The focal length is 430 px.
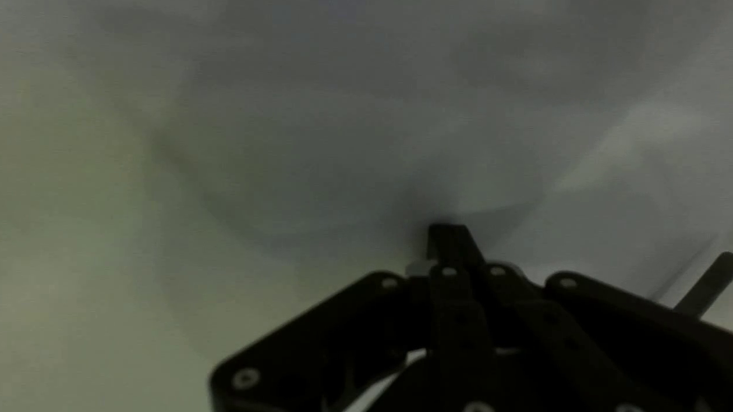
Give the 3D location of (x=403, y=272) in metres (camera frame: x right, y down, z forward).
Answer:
(0.015, 0.028, 0.178)

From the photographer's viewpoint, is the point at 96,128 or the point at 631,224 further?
the point at 631,224

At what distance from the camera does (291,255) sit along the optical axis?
0.544ft

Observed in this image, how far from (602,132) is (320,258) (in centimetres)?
11.8

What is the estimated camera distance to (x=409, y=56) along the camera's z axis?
5.37 inches

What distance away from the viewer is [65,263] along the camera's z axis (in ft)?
0.498

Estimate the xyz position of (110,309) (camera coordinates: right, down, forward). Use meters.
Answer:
(-0.098, 0.040, 0.164)

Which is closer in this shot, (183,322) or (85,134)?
(85,134)

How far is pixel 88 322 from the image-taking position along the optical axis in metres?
0.165

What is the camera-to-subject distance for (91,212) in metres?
0.144

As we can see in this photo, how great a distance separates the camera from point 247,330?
180 millimetres

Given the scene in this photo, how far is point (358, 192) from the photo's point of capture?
6.19 inches

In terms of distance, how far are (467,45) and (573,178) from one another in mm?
71

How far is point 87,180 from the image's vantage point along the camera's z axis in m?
0.139

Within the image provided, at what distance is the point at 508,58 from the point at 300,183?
82 mm

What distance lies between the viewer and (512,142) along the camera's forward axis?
0.515ft

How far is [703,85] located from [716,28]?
20 mm

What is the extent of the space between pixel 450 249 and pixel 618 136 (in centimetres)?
8.1

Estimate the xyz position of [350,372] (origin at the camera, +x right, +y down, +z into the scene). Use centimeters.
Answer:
(-0.4, 4.1, 10.6)

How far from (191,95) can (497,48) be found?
0.098m
